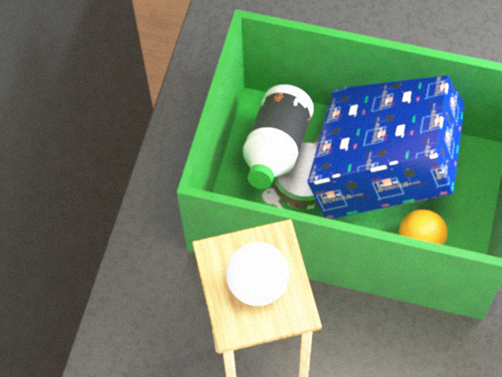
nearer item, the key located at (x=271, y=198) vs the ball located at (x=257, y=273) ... The ball
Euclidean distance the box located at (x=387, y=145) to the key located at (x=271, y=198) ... 0.2 meters
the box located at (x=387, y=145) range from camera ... 1.3 meters
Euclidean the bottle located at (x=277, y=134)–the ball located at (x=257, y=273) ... 0.4 meters
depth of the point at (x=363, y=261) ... 1.3 meters
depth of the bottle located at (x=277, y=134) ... 1.4 meters
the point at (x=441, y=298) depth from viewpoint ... 1.3 meters
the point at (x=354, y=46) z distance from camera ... 1.4 meters
